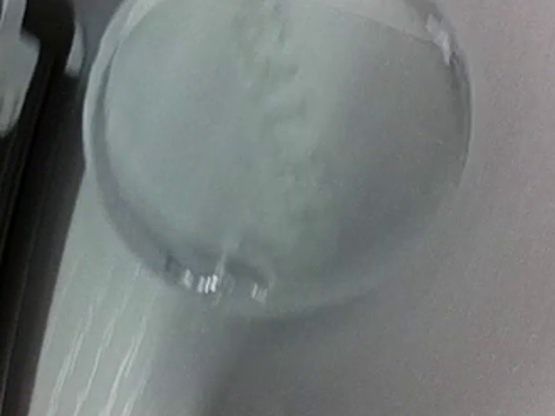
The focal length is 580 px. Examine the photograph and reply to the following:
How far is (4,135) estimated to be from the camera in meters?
0.079

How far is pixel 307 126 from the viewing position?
0.314 feet

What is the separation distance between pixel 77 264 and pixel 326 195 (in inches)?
1.88

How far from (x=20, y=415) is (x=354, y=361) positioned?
0.225ft

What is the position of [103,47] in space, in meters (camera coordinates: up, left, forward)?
(0.030, 0.032, 0.102)

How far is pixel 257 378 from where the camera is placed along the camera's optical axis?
9.8cm

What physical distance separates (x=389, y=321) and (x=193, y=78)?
5.4cm

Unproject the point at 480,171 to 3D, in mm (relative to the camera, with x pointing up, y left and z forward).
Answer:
(6, -33, 91)

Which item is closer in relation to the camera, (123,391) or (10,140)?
(10,140)

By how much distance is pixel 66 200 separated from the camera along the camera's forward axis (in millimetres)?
103

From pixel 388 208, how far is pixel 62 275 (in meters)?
0.061

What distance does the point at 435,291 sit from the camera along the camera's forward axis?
3.63 inches

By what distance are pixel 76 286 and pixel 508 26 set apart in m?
0.091

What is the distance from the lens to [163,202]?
100 millimetres

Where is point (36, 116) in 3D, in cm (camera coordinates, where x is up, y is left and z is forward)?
(1.5, 3.8, 8.5)

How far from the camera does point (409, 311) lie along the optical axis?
0.305 ft

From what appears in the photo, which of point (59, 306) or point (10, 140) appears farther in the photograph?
point (59, 306)

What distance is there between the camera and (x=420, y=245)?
93 mm

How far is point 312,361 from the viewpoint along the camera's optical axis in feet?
0.314

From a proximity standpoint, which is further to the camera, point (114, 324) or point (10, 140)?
point (114, 324)

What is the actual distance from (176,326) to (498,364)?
56mm
